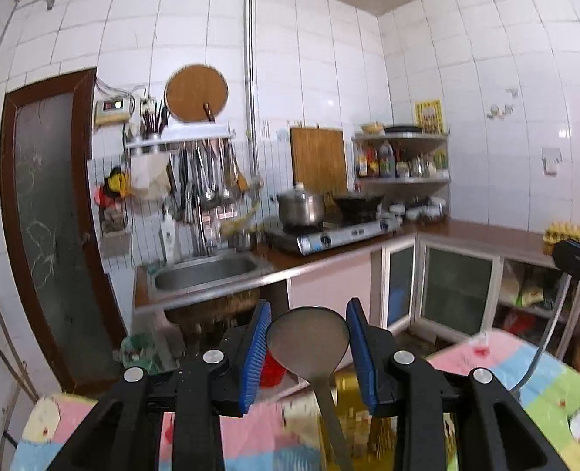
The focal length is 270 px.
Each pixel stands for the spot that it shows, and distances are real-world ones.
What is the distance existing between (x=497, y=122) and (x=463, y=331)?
1441 millimetres

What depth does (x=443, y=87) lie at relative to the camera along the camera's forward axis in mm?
1632

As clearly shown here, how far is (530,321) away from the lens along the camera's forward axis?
1.00 m

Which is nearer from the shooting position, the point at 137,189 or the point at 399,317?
the point at 137,189

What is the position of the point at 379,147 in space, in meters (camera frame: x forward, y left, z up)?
(1.903, -0.676, 0.679)

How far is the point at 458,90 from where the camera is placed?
60.33 inches

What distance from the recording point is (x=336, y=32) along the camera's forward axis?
1730 mm

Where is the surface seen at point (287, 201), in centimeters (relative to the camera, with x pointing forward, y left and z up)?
(132.9, 1.2, 16.9)

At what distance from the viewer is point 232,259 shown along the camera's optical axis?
130.0cm

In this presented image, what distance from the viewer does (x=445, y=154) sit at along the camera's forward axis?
176.2cm

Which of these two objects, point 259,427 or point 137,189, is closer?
point 259,427

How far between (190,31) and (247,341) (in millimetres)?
1811

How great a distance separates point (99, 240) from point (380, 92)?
2.38 meters

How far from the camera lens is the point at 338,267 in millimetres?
1293

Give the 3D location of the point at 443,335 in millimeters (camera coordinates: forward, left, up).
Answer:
(1427, -970, -640)

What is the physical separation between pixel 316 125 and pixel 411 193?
97.8 centimetres

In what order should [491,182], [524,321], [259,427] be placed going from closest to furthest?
[259,427] < [524,321] < [491,182]

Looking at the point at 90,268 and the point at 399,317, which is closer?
the point at 90,268

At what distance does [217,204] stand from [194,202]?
140mm

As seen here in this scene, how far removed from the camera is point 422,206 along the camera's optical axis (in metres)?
1.84

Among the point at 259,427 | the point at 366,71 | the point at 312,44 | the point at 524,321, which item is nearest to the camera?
the point at 259,427

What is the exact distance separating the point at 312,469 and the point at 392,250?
1.32 metres

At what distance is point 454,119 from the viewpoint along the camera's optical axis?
163.8cm
